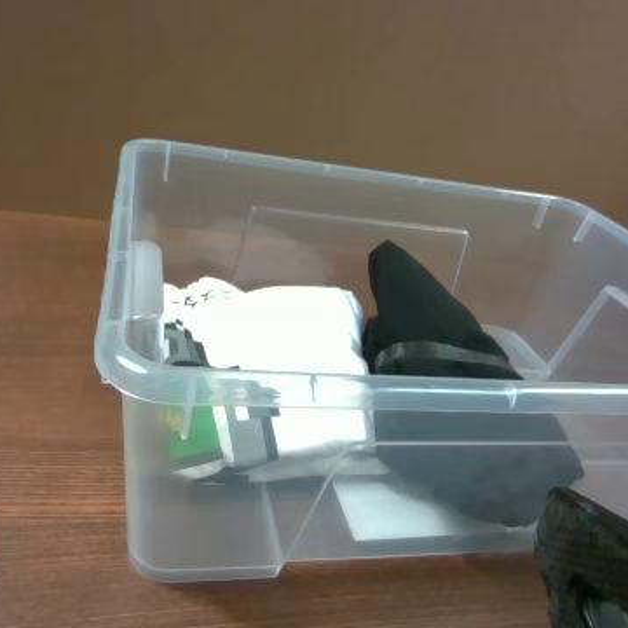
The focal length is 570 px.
finger-to-container seen at 264,225 gap: 319mm.
